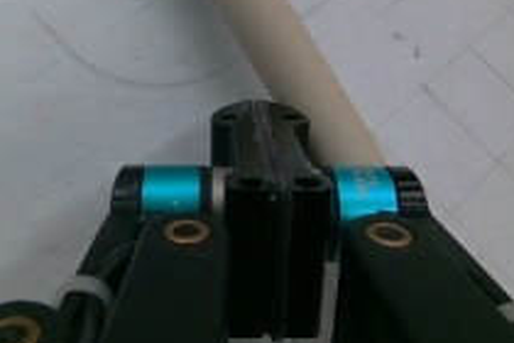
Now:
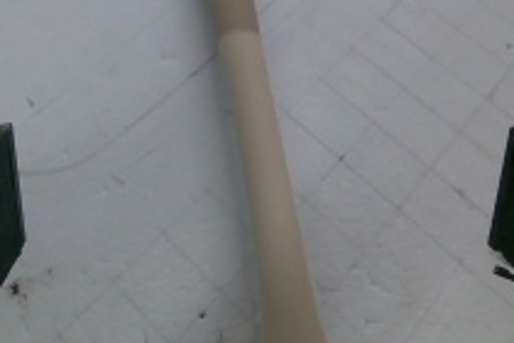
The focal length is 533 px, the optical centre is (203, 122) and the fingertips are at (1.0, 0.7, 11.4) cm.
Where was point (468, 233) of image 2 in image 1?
out of view
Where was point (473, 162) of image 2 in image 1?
out of view
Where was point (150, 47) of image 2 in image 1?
out of view
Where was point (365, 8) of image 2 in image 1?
out of view
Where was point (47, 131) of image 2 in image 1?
[159, 31]
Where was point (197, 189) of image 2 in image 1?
[360, 131]
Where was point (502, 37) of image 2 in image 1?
out of view
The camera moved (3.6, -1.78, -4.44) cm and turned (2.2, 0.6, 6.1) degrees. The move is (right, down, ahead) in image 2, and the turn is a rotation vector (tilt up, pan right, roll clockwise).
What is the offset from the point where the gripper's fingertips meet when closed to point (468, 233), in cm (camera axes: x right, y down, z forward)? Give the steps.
In image 1: out of view, so can't triangulate
Depth ≈ 16.7 cm
Right of the camera = (x − centre x) × depth / focal length = (468 − 203) × 16.7 / 533 = 8.3 cm
Down from the camera = (y − centre y) × depth / focal length = (233 − 122) × 16.7 / 533 = 3.5 cm
Offset = (right, down, depth) − fingertips = (8.3, 3.5, 16.7) − (1.0, 0.7, 11.4) = (7.3, 2.8, 5.3) cm
Between the fingers? no
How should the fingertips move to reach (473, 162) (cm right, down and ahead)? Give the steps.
In image 1: out of view, so can't triangulate
Depth ≈ 17.9 cm
Right of the camera = (x − centre x) × depth / focal length = (473 − 203) × 17.9 / 533 = 9.1 cm
Down from the camera = (y − centre y) × depth / focal length = (162 − 122) × 17.9 / 533 = 1.3 cm
Offset = (right, down, depth) − fingertips = (9.1, 1.3, 17.9) − (1.0, 0.7, 11.4) = (8.1, 0.6, 6.5) cm
Between the fingers? no
